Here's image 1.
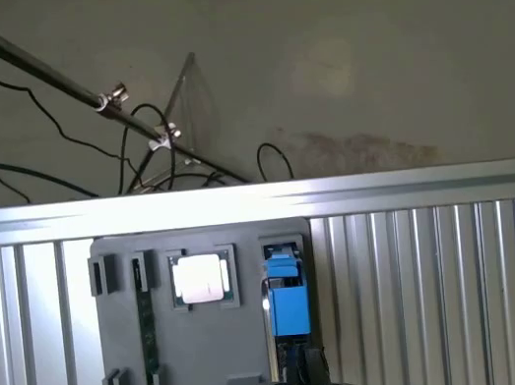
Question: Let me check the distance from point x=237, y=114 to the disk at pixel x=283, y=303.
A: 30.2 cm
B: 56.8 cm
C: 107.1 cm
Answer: C

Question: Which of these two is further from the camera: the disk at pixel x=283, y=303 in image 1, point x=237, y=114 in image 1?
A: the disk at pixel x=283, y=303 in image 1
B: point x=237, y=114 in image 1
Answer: B

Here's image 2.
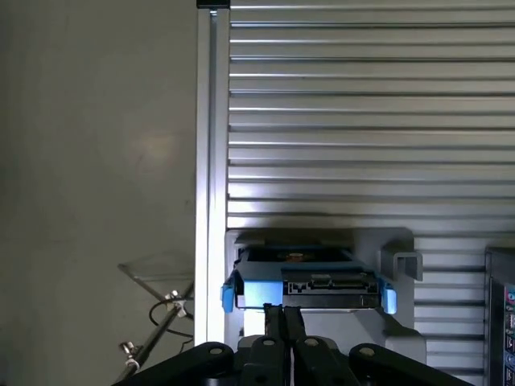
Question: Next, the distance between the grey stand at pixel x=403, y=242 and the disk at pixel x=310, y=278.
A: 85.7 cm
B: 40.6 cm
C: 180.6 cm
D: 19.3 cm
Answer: D

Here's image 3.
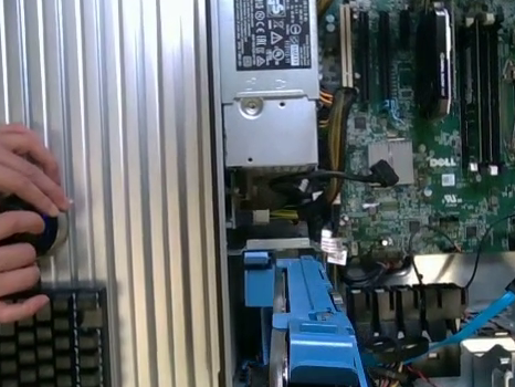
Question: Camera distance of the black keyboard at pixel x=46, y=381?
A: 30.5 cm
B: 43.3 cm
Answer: B

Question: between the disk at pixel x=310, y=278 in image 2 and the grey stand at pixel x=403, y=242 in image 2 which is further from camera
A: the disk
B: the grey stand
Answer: B

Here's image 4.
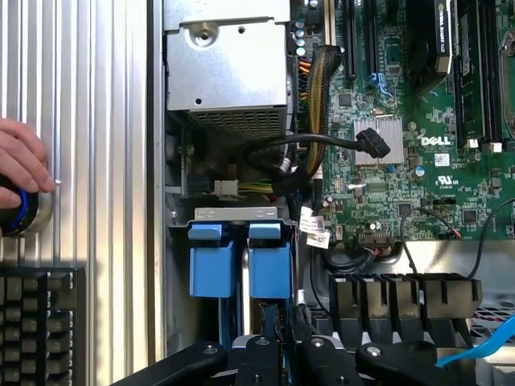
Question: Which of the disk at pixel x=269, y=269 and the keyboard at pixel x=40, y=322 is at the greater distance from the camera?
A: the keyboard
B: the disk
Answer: A

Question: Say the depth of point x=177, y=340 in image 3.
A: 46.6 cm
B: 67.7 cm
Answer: A

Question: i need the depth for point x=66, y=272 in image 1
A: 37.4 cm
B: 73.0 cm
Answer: A

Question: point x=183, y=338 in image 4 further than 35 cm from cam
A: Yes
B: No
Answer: B

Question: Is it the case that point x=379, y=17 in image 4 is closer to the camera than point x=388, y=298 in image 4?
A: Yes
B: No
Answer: B

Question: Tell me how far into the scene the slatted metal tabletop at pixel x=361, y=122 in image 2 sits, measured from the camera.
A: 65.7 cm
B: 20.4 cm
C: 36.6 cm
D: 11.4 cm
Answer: C

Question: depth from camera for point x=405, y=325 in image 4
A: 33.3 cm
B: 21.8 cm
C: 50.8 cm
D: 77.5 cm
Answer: B

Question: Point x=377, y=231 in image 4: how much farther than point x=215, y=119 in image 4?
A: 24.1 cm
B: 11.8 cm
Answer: B

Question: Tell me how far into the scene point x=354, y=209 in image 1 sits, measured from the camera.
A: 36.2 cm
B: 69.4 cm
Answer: A

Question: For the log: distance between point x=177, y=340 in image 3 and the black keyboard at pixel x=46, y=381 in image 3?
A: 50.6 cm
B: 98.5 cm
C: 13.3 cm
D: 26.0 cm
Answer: C

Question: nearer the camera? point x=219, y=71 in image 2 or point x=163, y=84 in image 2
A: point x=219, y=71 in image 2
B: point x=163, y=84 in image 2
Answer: A

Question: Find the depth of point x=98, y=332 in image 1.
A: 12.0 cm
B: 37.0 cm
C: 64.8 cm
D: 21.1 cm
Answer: B

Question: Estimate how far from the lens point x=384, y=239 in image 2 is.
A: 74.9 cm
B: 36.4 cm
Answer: B

